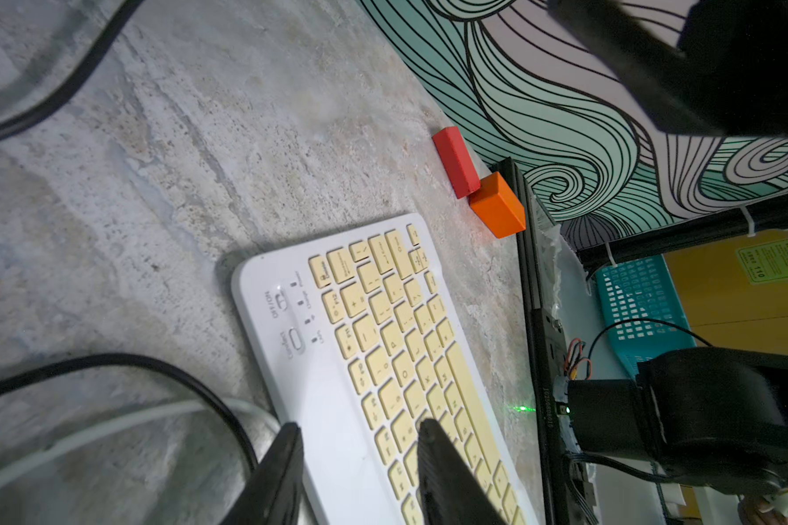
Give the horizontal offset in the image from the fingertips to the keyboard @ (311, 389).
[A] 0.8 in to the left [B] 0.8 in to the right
[A]
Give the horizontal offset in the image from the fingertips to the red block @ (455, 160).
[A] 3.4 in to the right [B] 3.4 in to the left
[A]
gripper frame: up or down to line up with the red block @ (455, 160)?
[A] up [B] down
[A]
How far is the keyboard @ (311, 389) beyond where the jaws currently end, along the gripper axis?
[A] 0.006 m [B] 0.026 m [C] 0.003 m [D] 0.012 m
[B]
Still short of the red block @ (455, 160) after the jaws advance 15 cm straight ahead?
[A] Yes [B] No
[A]
